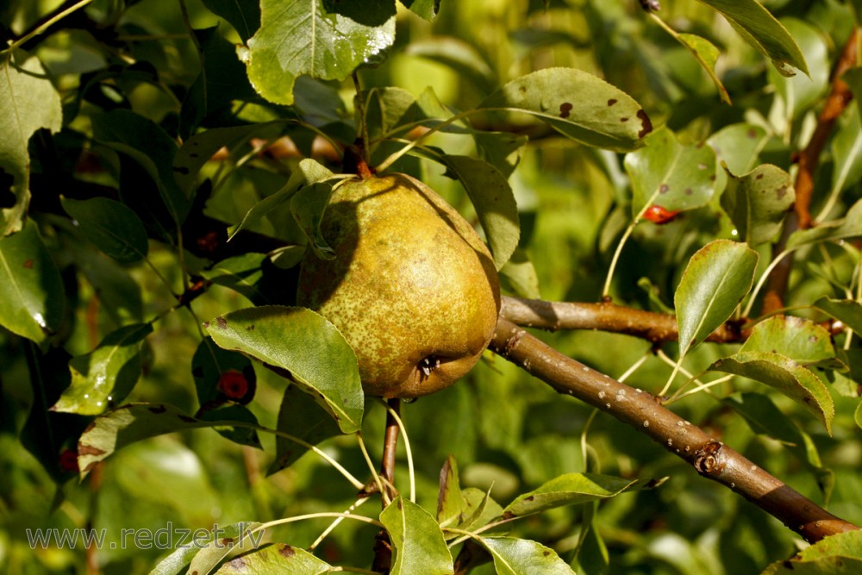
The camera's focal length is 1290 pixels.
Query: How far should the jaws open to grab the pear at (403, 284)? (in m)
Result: 0.073 meters.
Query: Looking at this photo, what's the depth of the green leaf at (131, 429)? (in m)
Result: 0.430 meters.
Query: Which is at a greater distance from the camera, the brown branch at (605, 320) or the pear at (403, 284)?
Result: The brown branch.
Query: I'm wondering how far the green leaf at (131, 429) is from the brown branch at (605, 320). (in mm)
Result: 192 millimeters.
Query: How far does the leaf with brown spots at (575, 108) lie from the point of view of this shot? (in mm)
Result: 445 millimeters.
